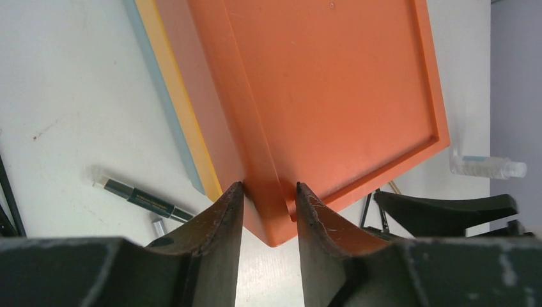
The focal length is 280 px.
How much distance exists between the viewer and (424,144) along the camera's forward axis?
8.12 inches

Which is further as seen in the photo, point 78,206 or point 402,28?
point 78,206

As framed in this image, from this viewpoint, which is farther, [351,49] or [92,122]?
[92,122]

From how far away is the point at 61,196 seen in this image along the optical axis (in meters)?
0.279

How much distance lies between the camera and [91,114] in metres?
0.287

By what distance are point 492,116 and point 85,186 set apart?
2.790 ft

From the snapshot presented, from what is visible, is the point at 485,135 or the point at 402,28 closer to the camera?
the point at 402,28

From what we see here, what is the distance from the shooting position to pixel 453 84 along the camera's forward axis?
22.29 inches

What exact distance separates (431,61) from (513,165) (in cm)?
43.9

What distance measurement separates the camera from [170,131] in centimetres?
32.3

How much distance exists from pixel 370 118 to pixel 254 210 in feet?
0.323

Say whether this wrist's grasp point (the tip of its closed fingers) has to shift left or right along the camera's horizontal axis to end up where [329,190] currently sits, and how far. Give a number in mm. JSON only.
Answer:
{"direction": "right", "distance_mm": 36}

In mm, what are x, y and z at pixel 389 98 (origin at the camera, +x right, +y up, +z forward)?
(80, 39, 188)

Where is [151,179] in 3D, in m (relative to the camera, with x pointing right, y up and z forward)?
(-0.140, -0.029, 0.317)

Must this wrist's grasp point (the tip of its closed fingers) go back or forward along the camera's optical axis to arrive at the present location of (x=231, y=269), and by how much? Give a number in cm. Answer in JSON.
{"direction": "back", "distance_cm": 5.3}

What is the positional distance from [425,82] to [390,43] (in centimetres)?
4.2

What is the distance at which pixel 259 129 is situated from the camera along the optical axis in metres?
0.135

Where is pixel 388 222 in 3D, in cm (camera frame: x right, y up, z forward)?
(21.2, -12.4, 49.8)

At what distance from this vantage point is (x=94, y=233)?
294 millimetres

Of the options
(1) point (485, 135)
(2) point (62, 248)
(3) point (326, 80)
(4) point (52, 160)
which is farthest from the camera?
(1) point (485, 135)

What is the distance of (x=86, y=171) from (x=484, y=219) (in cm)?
40.1

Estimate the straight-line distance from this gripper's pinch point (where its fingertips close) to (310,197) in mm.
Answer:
39

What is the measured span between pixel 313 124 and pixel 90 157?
0.253 m

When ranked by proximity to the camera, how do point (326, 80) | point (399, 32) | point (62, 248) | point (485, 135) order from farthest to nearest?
point (485, 135) → point (399, 32) → point (326, 80) → point (62, 248)

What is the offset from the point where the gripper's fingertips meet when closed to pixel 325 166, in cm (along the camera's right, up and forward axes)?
(3.4, 1.1, 1.5)

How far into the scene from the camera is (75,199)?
285 millimetres

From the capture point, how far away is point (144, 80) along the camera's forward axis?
0.308 meters
